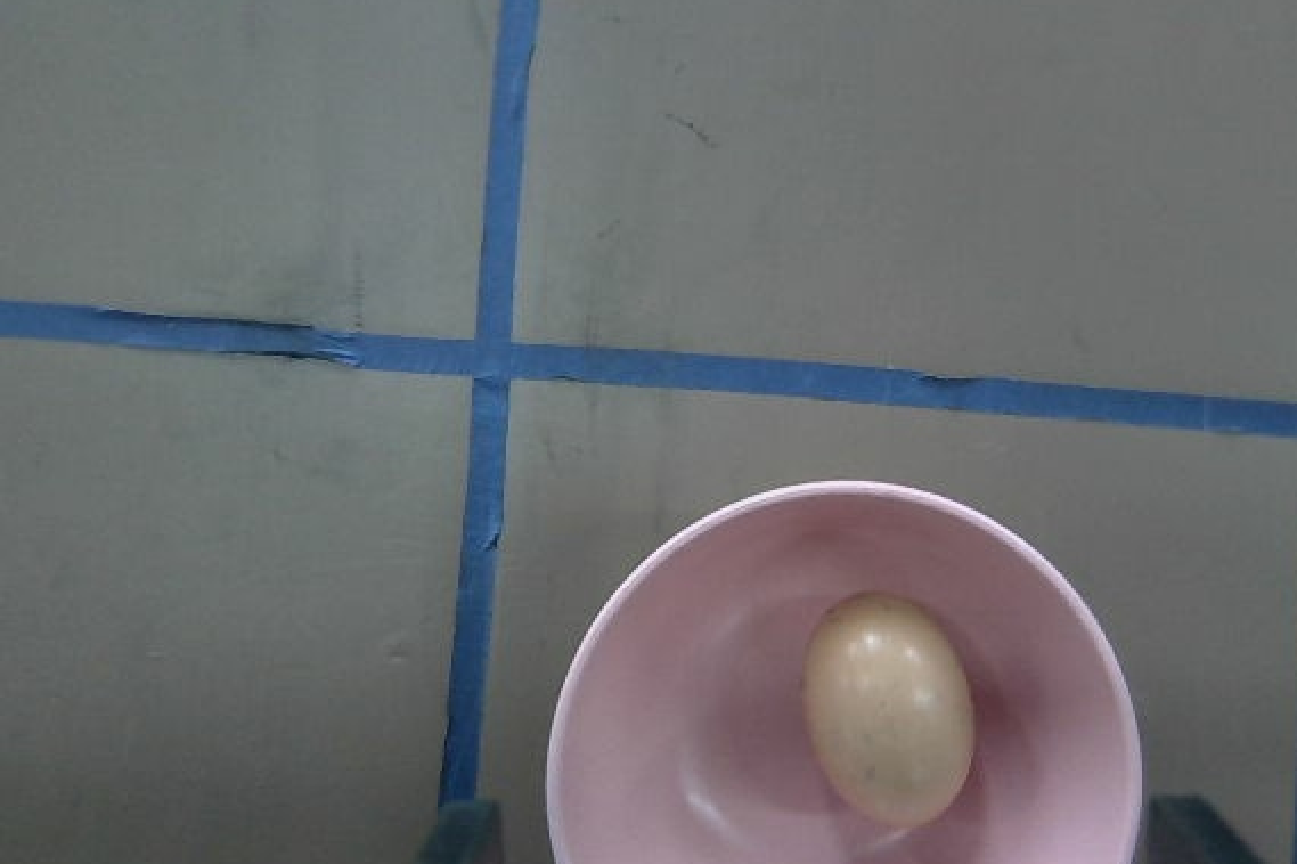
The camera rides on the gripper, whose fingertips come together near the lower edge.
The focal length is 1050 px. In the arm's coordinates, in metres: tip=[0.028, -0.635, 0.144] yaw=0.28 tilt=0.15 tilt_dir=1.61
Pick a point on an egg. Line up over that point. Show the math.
Egg: pixel (883, 687)
Spot straight below the gripper: (765, 673)
Offset right in the picture: about 0.027 m
Offset up in the picture: about 0.001 m
Picture right, in the arm's axes = (cos(yaw), sin(yaw)) = (cos(0.28), sin(0.28)) = (0.961, 0.276)
Picture up, in the arm's axes = (-sin(yaw), cos(yaw)) = (-0.276, 0.961)
Move = offset right * picture right + offset up * picture up = 0.027 * (0.961, 0.276) + 0.001 * (-0.276, 0.961) = (0.026, 0.008) m
Goal = tip + move = (0.028, -0.635) + (0.026, 0.008) = (0.054, -0.627) m
Distance to move = sqrt(0.026^2 + 0.008^2) = 0.027 m
Already lined up (within 0.02 m)? 0.027 >= 0.02, so no
